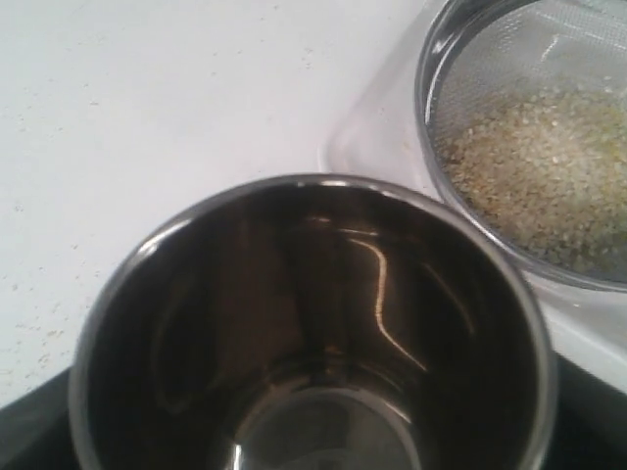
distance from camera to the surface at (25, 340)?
Roughly 30.8 cm.
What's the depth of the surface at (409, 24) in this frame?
Depth: 34.2 cm.
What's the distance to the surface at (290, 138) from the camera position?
32.8 cm from the camera.
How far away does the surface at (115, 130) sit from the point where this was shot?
The surface at (115, 130) sits about 34.9 cm away.
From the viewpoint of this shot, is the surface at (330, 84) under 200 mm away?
No
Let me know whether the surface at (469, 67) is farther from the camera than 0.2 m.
Yes
